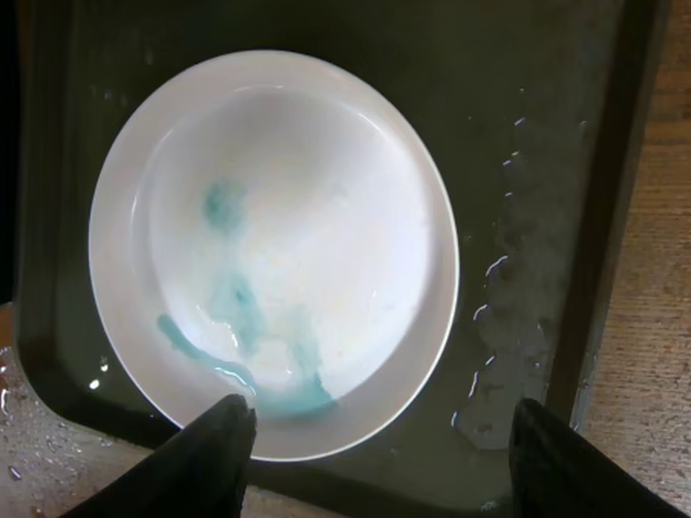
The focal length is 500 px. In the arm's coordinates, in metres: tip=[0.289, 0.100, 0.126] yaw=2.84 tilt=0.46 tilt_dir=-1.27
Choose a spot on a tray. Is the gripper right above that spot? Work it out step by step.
Tray: pixel (506, 51)
Spot straight below the gripper: (456, 306)
Gap right in the image ≈ 0.020 m
Gap up in the image ≈ 0.109 m
Image right, in the arm's axes = (cos(yaw), sin(yaw)) = (cos(2.84), sin(2.84)) = (-0.955, 0.297)
Image up, in the arm's axes = (-sin(yaw), cos(yaw)) = (-0.297, -0.955)
Move = gap right * image right + gap up * image up = 0.020 * (-0.955, 0.297) + 0.109 * (-0.297, -0.955) = (-0.051, -0.098) m
Goal = tip + move = (0.289, 0.100) + (-0.051, -0.098) = (0.238, 0.002) m
Length of the move = sqrt((-0.051)^2 + (-0.098)^2) = 0.110 m
Lined up (within 0.02 m)? 0.110 >= 0.02, so no
